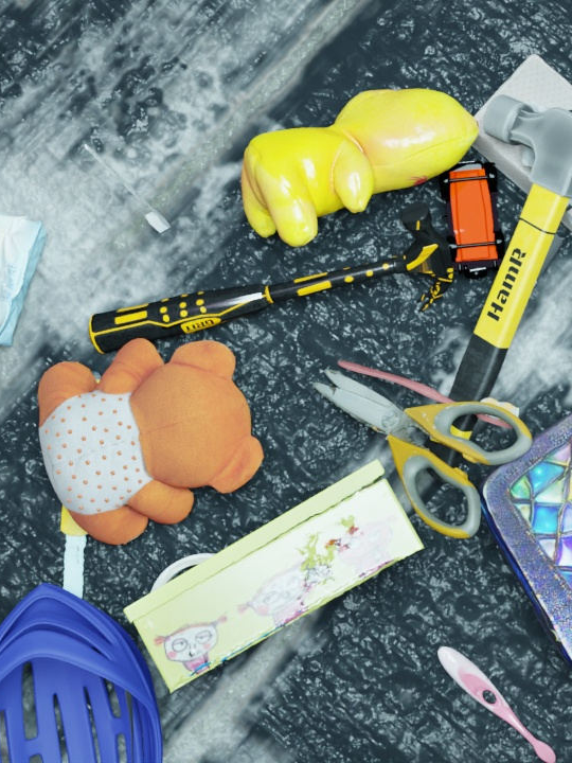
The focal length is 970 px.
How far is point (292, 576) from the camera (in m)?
0.737
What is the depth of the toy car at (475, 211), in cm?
85.6
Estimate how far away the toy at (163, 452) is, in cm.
81.3
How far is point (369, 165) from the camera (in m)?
0.769
